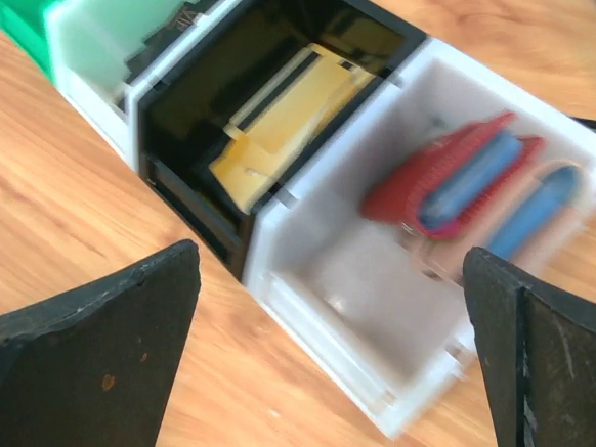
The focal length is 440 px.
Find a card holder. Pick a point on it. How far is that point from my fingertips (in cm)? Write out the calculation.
Where the fingertips would meet: pixel (330, 252), depth ~ 14.9 cm
Card holder: pixel (507, 231), depth ~ 18.9 cm
Forward = object depth - fingertip depth = 18.9 - 14.9 = 4.0 cm
Right of the fingertips ~ 7.5 cm
Down from the fingertips ~ -0.4 cm
Distance = sqrt(forward**2 + right**2 + down**2) = sqrt(4.0**2 + 7.5**2 + (-0.4)**2) = 8.5 cm
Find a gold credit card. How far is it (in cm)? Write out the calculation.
Position in the image: (293, 106)
Edge pixels: (222, 184), (339, 57)
Size in pixels = sqrt((339 - 222)**2 + (184 - 57)**2) = 173 px
Actual size ~ 13.0 cm
Distance from the camera = focal length * actual size / size in pixels = 440 * 13.0 / 173 = 33.1 cm
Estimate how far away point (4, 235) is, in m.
0.355
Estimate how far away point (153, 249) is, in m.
0.326
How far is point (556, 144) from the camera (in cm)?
21.4
